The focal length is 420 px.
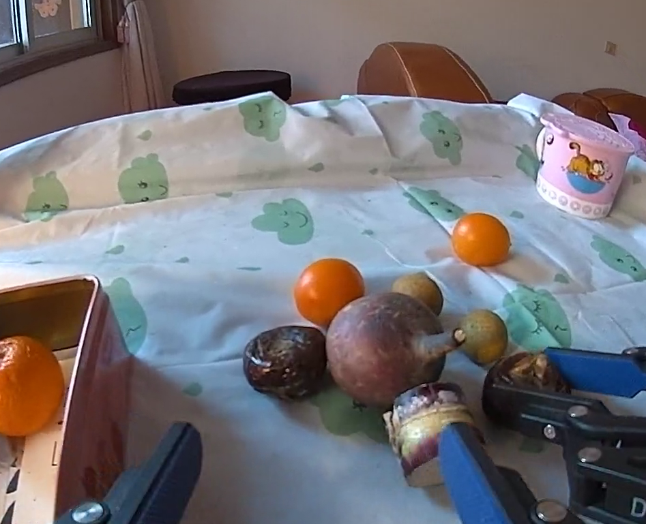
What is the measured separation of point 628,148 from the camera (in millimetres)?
315

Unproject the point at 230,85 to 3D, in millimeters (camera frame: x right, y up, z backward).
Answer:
(-428, 845, -1816)

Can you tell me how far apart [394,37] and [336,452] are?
2.471m

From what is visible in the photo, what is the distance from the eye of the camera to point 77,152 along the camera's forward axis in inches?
12.66

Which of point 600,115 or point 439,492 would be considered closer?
point 439,492

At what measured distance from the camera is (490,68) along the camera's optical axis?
7.217ft

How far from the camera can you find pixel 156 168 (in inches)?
12.93

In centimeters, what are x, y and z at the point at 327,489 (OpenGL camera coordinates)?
(0.2, -8.2, -13.5)

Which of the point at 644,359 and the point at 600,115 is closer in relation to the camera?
the point at 644,359

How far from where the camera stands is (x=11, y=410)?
0.125 m

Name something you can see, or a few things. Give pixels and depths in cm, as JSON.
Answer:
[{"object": "pink tin", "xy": [98, 332], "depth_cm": 14.5}]

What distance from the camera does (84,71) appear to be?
1.586 m

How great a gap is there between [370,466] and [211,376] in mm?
81

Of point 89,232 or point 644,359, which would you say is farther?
point 89,232

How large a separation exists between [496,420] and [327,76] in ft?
7.993

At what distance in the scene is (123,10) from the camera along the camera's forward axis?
5.734 ft

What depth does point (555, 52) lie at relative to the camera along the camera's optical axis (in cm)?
208.6

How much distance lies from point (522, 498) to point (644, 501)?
36 millimetres
